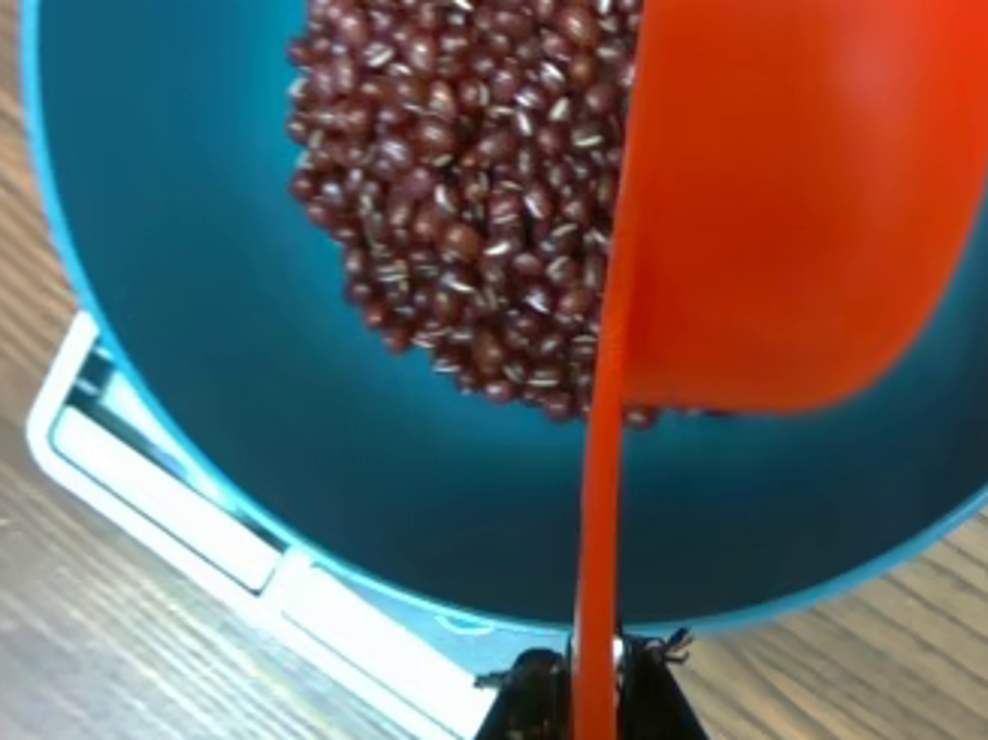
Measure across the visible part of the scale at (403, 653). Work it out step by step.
True size ≈ 12.7 cm
Edges: (44, 386), (474, 678)
Size in the image = √((474 − 44)² + (678 − 386)²) = 520 px
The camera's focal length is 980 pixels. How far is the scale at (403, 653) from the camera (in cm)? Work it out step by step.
Distance from the camera = focal length × true size ÷ size in the image = 980 × 12.7 ÷ 520 = 23.9 cm
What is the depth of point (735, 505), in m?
0.165
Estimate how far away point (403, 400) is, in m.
0.180
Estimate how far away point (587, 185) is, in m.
0.183
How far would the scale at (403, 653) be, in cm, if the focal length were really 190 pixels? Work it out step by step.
Distance from the camera = focal length × true size ÷ size in the image = 190 × 12.7 ÷ 520 = 4.6 cm
